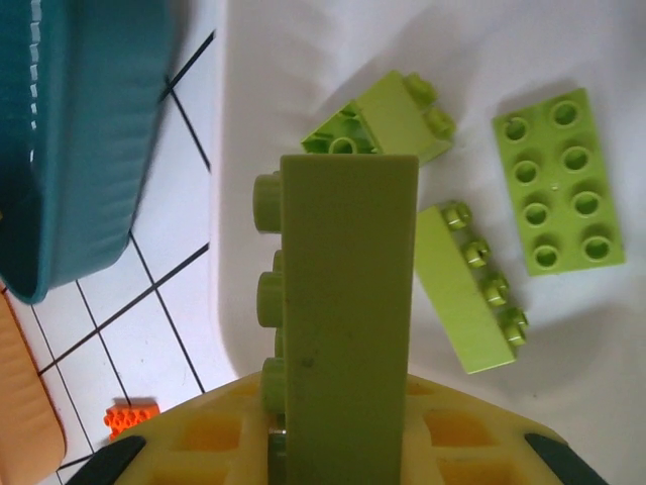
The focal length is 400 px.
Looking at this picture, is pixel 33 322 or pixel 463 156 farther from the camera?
pixel 33 322

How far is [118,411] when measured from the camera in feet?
1.104

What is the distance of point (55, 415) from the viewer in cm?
41.3

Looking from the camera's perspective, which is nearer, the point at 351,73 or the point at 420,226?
the point at 420,226

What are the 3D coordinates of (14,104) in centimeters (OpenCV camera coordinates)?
(-23.0, -10.6, 29.5)

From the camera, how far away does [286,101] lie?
7.16 inches

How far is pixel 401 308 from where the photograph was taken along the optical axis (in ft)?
0.201

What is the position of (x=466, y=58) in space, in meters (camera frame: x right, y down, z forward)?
(0.060, -0.079, 0.165)

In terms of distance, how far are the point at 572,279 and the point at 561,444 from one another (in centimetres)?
11.8

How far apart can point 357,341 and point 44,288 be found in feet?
0.864

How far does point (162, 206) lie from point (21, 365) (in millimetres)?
285

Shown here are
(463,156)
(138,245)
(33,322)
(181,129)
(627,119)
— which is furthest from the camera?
(33,322)

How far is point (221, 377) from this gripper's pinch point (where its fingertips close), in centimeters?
20.4

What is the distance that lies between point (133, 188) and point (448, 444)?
26.2cm

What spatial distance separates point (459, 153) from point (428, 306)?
7.2 cm

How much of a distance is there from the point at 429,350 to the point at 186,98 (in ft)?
0.676

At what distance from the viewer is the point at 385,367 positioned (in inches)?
2.46

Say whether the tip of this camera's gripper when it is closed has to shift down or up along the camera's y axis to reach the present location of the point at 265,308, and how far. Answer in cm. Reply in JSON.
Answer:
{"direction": "up", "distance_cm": 2.3}

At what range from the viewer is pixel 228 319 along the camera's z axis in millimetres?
176

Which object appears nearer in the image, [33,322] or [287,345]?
[287,345]

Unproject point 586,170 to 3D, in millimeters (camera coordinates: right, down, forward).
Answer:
(94, -27, 140)

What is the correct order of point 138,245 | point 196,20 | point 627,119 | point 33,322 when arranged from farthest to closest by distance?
point 33,322
point 138,245
point 196,20
point 627,119

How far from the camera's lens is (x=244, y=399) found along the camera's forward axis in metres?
0.076

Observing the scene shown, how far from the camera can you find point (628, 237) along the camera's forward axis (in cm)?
14.7

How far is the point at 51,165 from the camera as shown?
0.202 metres

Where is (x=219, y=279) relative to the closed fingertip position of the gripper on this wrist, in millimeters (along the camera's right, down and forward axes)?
(-46, -21, 76)

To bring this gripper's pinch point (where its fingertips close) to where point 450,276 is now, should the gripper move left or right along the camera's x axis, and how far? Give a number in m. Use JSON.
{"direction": "right", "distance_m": 0.046}
